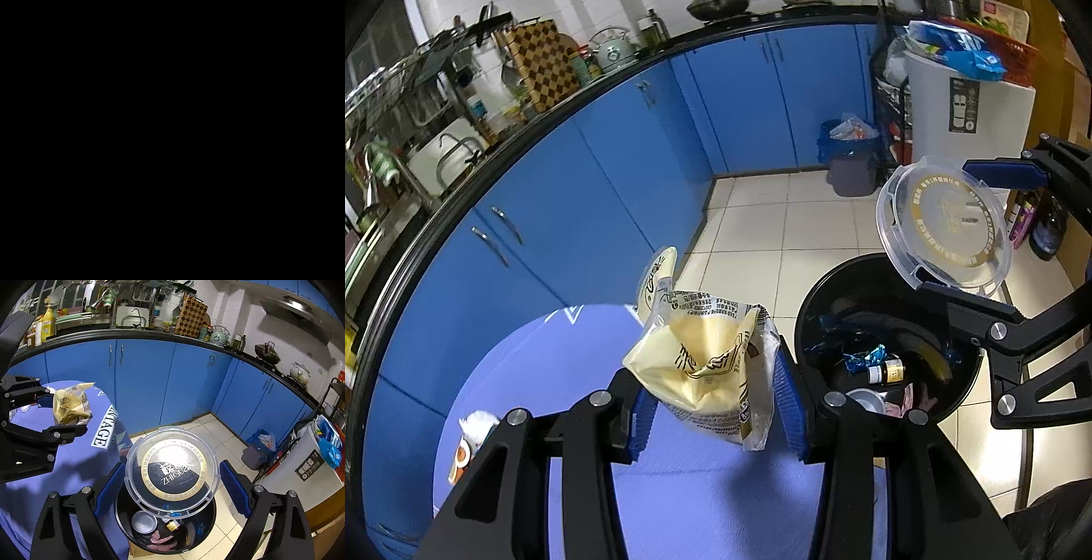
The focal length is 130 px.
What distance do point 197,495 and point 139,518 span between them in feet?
1.213

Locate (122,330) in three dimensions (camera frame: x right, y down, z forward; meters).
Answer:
(-0.259, -0.502, 0.521)

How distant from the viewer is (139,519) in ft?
1.112

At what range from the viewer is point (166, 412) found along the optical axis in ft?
3.495

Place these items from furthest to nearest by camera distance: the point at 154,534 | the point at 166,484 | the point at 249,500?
1. the point at 154,534
2. the point at 166,484
3. the point at 249,500

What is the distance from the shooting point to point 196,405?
1.240m

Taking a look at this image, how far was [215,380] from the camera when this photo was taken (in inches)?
45.96

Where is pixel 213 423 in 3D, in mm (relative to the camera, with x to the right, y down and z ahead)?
(445, -26, 1402)

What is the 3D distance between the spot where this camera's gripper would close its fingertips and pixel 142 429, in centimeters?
93.7

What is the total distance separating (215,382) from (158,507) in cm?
126.2

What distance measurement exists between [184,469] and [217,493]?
2.836ft

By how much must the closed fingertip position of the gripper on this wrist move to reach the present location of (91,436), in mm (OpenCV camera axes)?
(-169, -15, 108)

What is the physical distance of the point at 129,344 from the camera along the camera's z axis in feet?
1.811

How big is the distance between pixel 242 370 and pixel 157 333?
2.839ft

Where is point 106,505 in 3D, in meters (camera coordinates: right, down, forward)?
(-0.045, 0.054, 0.069)

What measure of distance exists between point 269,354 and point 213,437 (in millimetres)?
1023

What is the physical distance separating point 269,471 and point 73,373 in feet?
3.967

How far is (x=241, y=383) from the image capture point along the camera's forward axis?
3.593ft

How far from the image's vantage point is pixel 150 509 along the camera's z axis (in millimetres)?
97

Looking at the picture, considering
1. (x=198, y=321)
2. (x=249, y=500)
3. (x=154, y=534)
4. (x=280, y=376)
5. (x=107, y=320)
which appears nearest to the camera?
(x=249, y=500)

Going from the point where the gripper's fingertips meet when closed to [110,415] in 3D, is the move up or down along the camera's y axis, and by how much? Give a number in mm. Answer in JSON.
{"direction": "up", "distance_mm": 61}

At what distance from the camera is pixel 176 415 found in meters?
1.167

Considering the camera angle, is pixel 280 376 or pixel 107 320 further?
pixel 280 376

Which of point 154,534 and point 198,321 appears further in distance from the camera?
point 198,321

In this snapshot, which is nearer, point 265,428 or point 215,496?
point 215,496

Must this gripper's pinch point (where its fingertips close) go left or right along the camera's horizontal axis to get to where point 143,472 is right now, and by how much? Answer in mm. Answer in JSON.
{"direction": "left", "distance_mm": 25}

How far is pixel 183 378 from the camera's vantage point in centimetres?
92.0
